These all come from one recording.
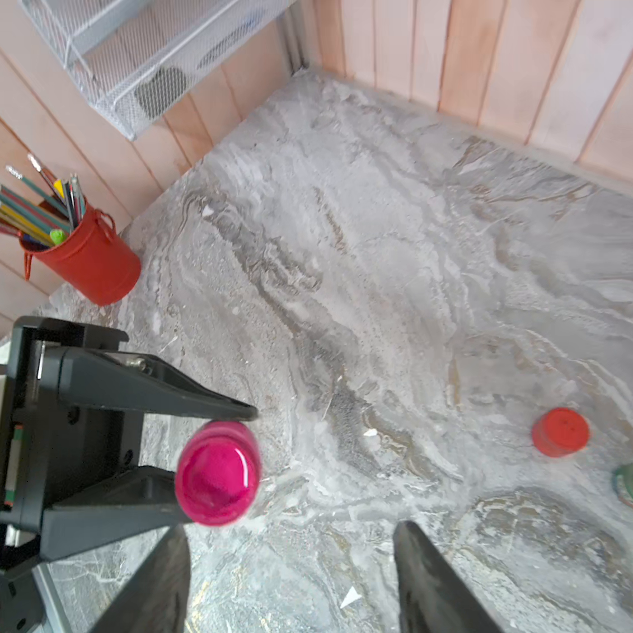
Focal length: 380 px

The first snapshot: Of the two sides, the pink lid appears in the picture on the left.
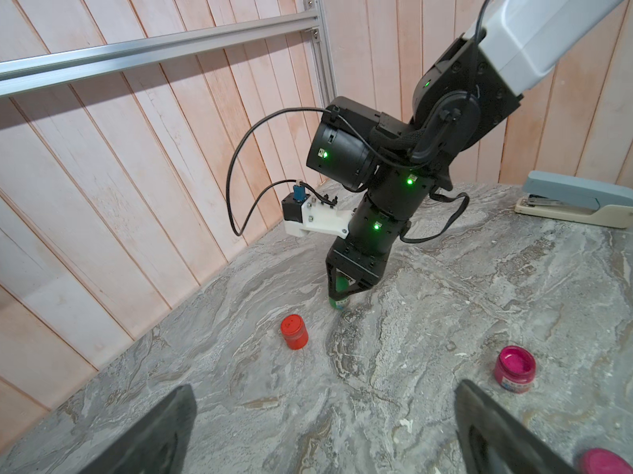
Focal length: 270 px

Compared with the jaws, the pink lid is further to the right in the image.
